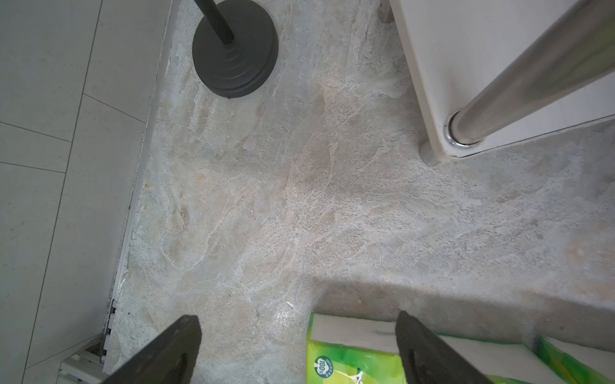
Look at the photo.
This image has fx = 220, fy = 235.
the mottled stone-look tabletop @ (266, 199) z-depth (cm): 26
the spot at (470, 119) z-depth (cm): 14
the green tissue pack @ (353, 362) z-depth (cm): 17
the spot at (493, 35) z-depth (cm): 17
the spot at (171, 240) z-depth (cm): 28
the spot at (243, 339) z-depth (cm): 26
